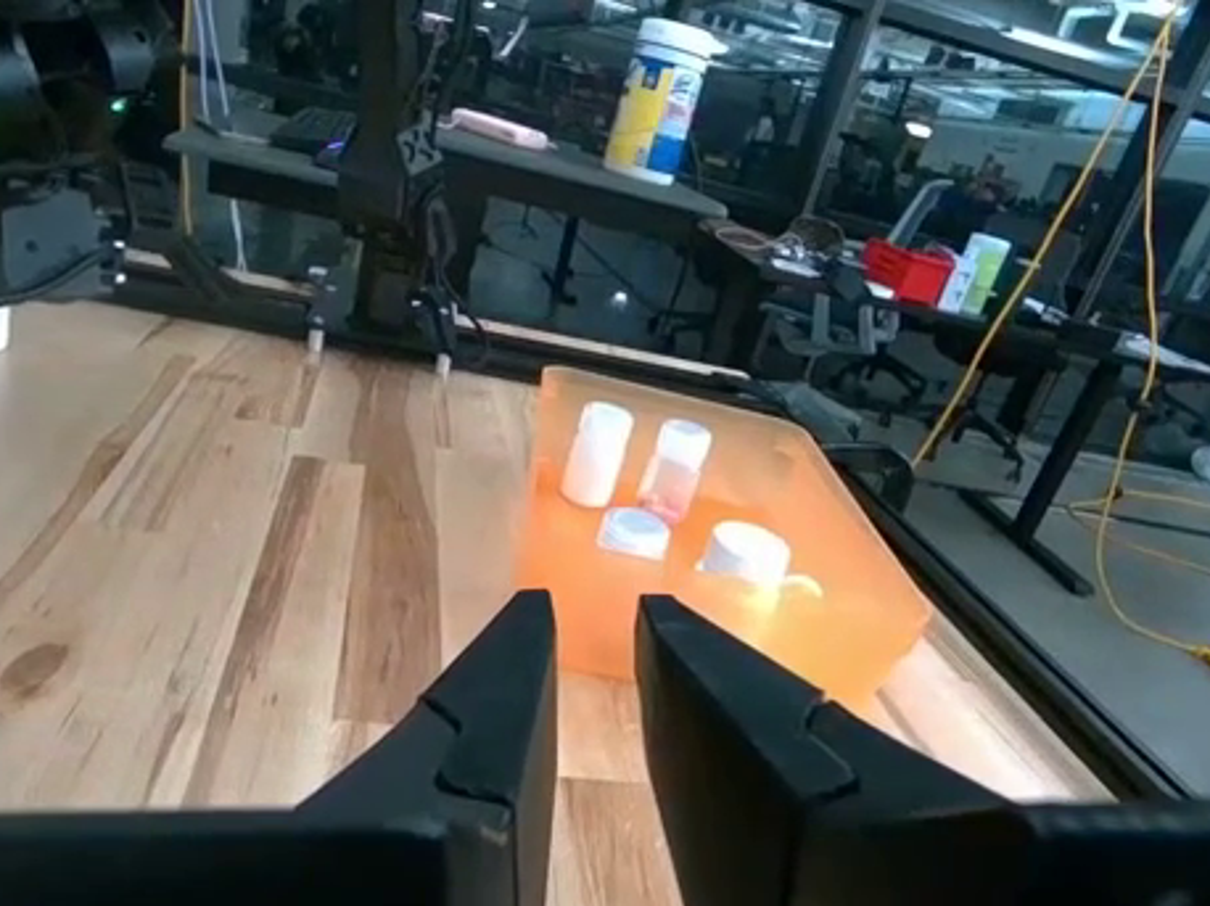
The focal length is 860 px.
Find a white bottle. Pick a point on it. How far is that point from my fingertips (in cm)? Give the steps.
Where the fingertips would meet: pixel (607, 623), depth ≈ 10.9 cm
White bottle: pixel (606, 421), depth ≈ 52.5 cm
Forward = object depth - fingertip depth = 52.5 - 10.9 = 41.6 cm
Right of the fingertips ≈ 4.0 cm
Down from the fingertips ≈ -5.3 cm
Total distance = sqrt(forward^2 + right^2 + down^2) = sqrt(41.6^2 + 4.0^2 + (-5.3)^2) = 42.1 cm
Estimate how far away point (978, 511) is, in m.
3.29
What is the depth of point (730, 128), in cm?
335.5
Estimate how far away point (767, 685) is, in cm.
7.8
